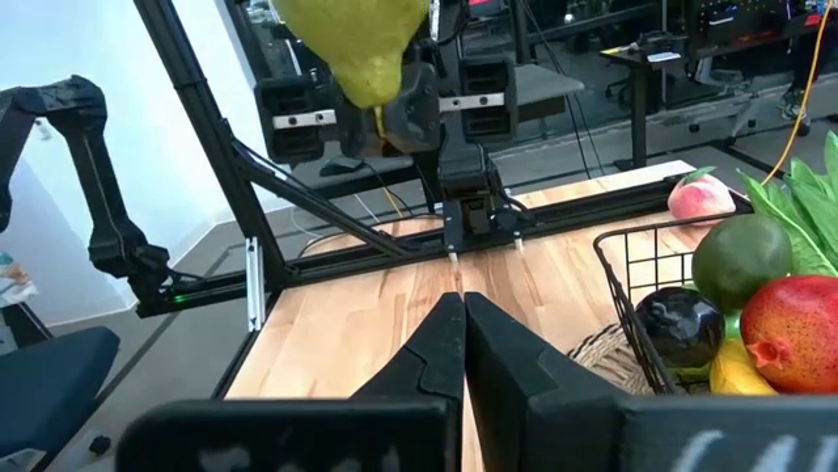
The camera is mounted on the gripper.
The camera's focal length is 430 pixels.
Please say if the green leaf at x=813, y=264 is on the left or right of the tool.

right

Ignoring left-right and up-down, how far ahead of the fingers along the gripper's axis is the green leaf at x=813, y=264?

20.2 cm

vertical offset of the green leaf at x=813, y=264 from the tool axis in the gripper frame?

down 7.9 cm

